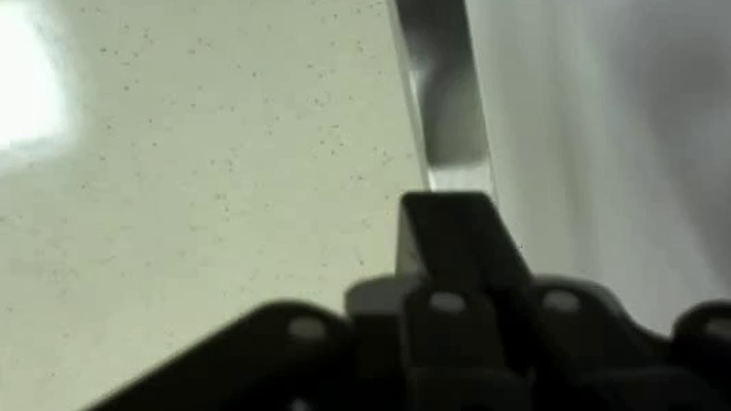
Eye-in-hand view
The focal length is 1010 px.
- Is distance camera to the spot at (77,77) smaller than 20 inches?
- no
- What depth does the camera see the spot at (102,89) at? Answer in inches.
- ~35.5 inches
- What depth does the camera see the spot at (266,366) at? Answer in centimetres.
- ~11.4 centimetres
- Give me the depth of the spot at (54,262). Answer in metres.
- ~0.987 metres
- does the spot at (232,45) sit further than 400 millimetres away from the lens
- yes
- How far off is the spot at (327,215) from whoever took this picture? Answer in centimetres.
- ~101.9 centimetres
